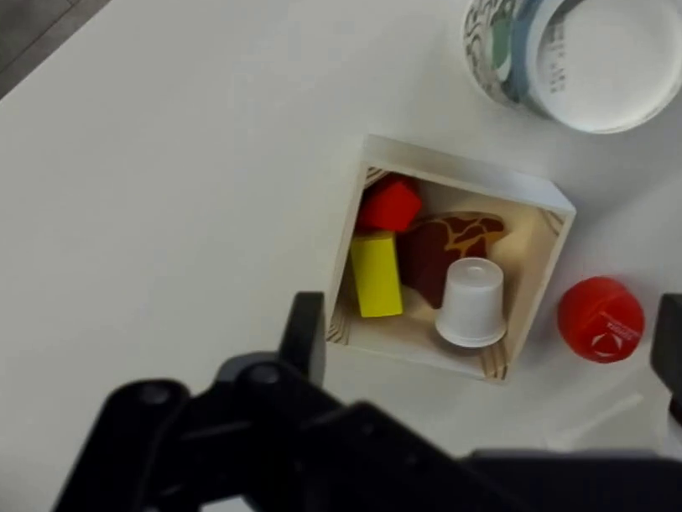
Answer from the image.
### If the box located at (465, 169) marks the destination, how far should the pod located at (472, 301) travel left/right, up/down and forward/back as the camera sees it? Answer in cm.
left 0.7, up 8.5, back 1.4

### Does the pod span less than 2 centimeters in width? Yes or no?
No

